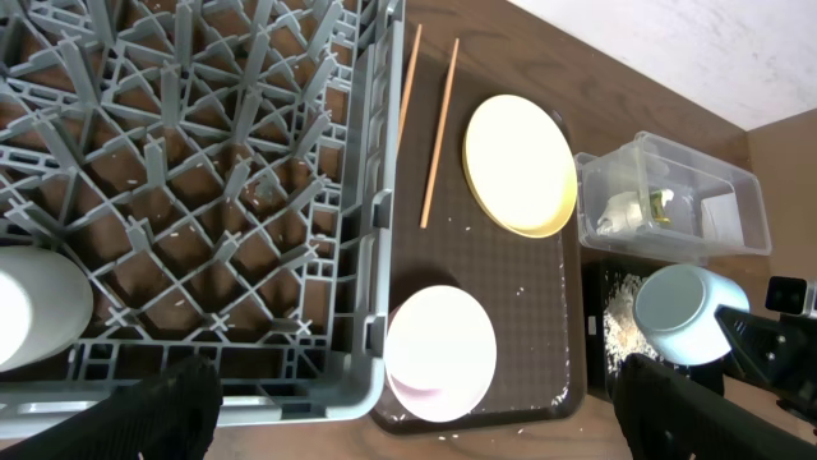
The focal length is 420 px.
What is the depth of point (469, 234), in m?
0.47
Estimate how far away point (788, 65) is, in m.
0.71
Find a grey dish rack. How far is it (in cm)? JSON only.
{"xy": [199, 146], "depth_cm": 34.5}
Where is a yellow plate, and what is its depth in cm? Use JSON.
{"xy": [517, 157], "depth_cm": 53.3}
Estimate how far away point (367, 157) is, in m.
0.36
